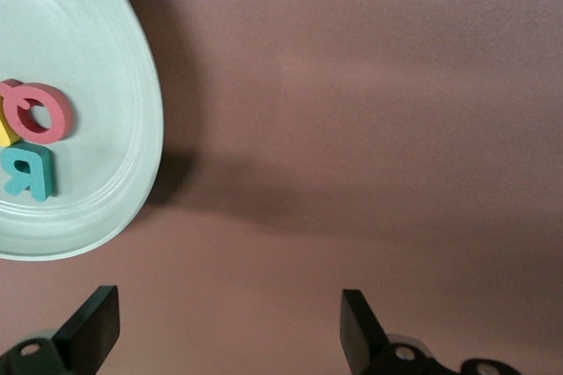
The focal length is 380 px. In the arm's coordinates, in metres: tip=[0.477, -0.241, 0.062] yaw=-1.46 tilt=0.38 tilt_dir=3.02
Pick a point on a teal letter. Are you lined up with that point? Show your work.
Teal letter: at (27, 161)
Spot straight below the gripper: (247, 217)
Gap right in the image ≈ -0.119 m
Gap up in the image ≈ 0.040 m
Image right, in the arm's axes = (cos(yaw), sin(yaw)) = (cos(-1.46), sin(-1.46)) = (0.111, -0.994)
Image up, in the arm's axes = (-sin(yaw), cos(yaw)) = (0.994, 0.111)
Move = gap right × image right + gap up × image up = -0.119 × (0.111, -0.994) + 0.040 × (0.994, 0.111) = (0.027, 0.123) m
New position = tip + move = (0.477, -0.241) + (0.027, 0.123) = (0.504, -0.118) m
Distance to move = √(0.027² + 0.123²) = 0.126 m
Lined up (within 0.02 m)? 0.126 ≥ 0.02, so no
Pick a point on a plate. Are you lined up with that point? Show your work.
Plate: at (35, 10)
Spot straight below the gripper: (247, 217)
Gap right in the image ≈ -0.097 m
Gap up in the image ≈ 0.117 m
Image right, in the arm's axes = (cos(yaw), sin(yaw)) = (cos(-1.46), sin(-1.46)) = (0.111, -0.994)
Image up, in the arm's axes = (-sin(yaw), cos(yaw)) = (0.994, 0.111)
Move = gap right × image right + gap up × image up = -0.097 × (0.111, -0.994) + 0.117 × (0.994, 0.111) = (0.106, 0.109) m
New position = tip + move = (0.477, -0.241) + (0.106, 0.109) = (0.583, -0.132) m
Distance to move = √(0.106² + 0.109²) = 0.152 m
Lined up (within 0.02 m)? 0.152 ≥ 0.02, so no
